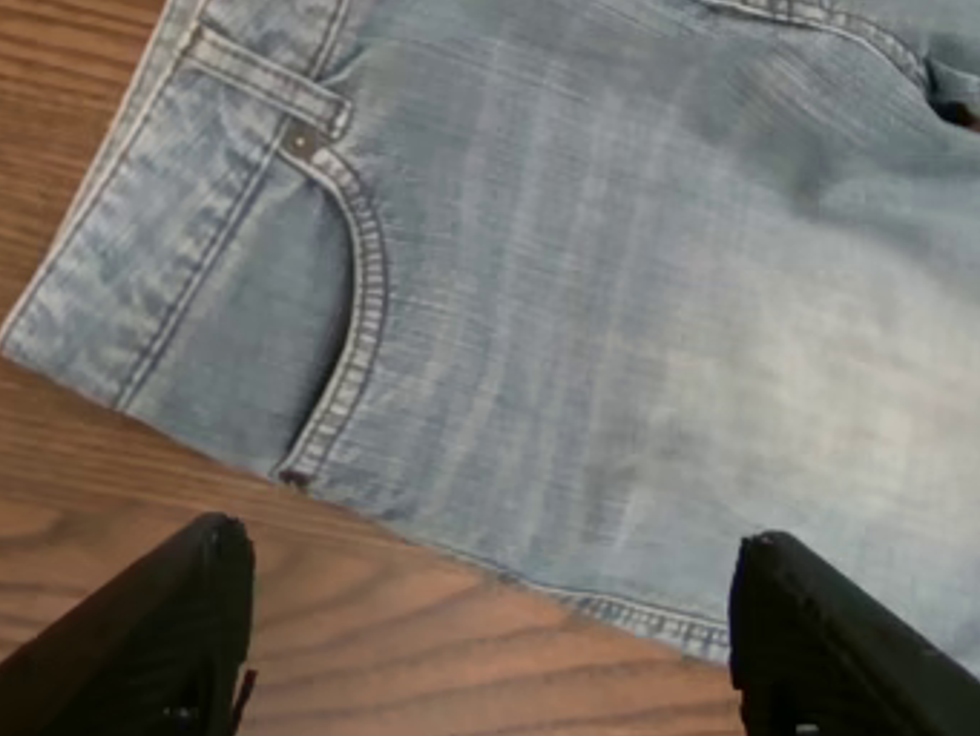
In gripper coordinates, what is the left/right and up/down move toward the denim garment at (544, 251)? 1.6cm to the right, then 7.5cm down
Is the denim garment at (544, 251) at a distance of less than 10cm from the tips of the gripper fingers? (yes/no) No
